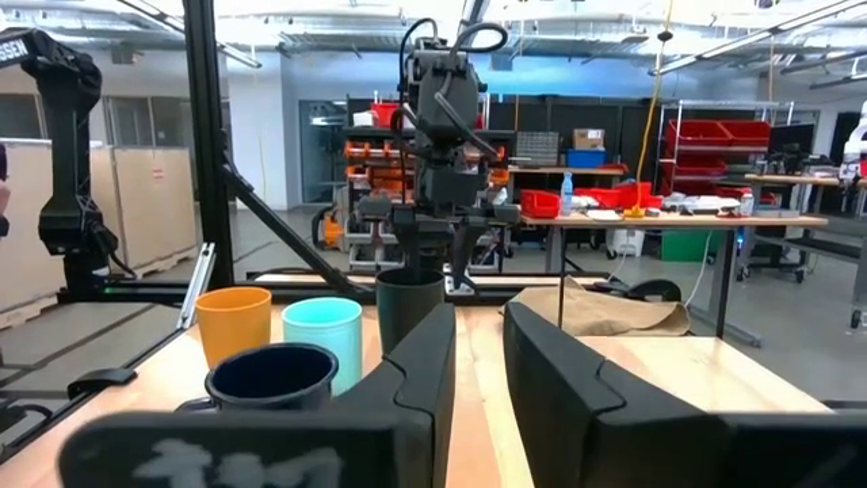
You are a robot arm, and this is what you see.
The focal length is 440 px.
Considering the mug at (x=272, y=378) and the cup at (x=221, y=326), the one nearest the gripper tips turns out to be the mug.
